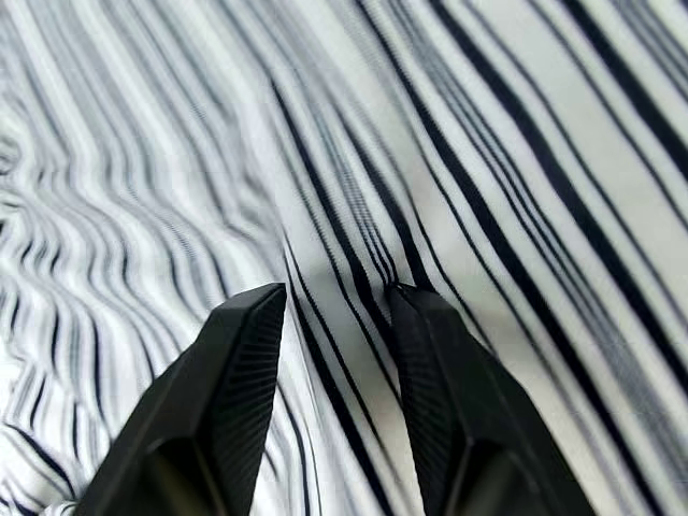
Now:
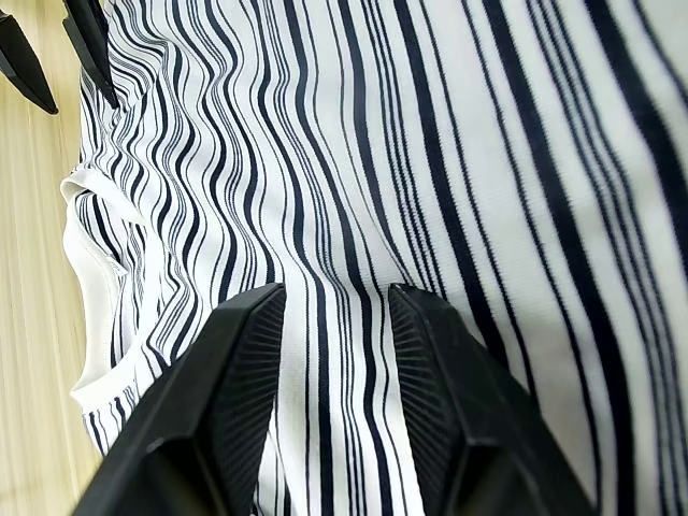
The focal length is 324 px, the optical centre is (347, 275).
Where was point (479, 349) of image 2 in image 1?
on the gripper
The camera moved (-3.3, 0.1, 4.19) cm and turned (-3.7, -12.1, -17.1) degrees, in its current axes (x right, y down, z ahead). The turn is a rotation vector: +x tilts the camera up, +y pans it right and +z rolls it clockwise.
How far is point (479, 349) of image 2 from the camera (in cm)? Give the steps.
In image 1: it moves with the camera, so can't triangulate
Depth by eye ≈ 6.3 cm
